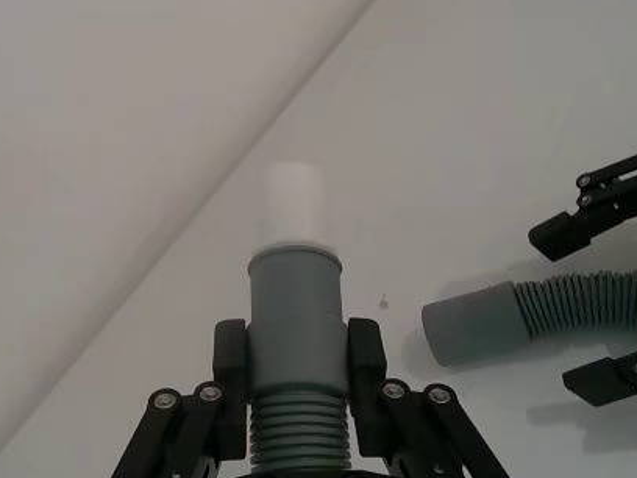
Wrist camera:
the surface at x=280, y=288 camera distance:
153 millimeters.
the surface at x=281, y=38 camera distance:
444 millimeters.
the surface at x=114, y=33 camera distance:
336 millimeters.
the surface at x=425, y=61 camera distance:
417 millimeters.
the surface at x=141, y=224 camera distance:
377 millimeters.
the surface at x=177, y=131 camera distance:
387 millimeters.
